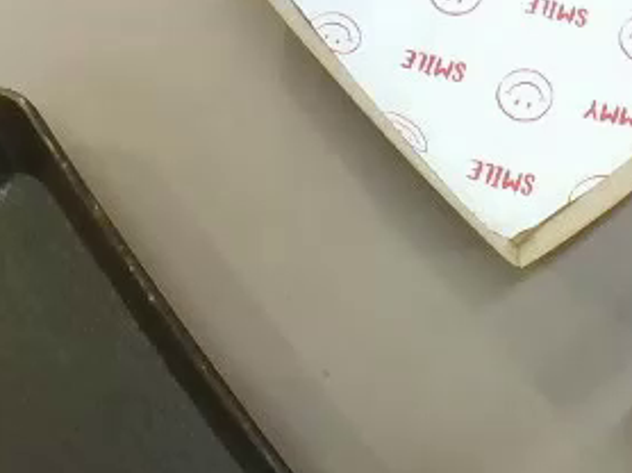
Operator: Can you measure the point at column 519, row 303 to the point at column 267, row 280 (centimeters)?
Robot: around 7.8cm
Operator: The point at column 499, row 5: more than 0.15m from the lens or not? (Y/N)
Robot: Y
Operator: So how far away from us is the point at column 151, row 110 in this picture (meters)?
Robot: around 0.279m
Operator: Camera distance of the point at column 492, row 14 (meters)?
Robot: around 0.260m
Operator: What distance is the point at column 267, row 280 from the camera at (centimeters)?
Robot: around 25.8cm
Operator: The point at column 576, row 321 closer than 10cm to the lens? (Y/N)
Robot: N
